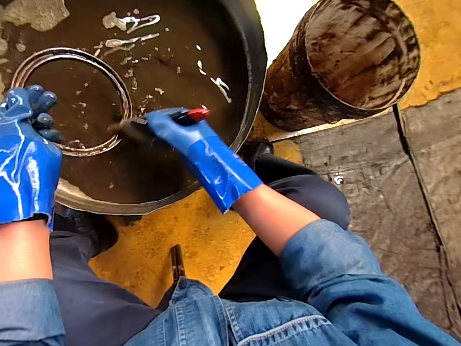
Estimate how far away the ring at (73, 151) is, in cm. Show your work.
Endpoints: (39, 50), (114, 147)
Real size: about 20.9 cm
Size in the image = sqrt((114 - 39)^2 + (147 - 50)^2) = 123 px
Focal length: about 230 px
Distance = focal length * real size / size in the image = 230 * 20.9 / 123 = 39.1 cm
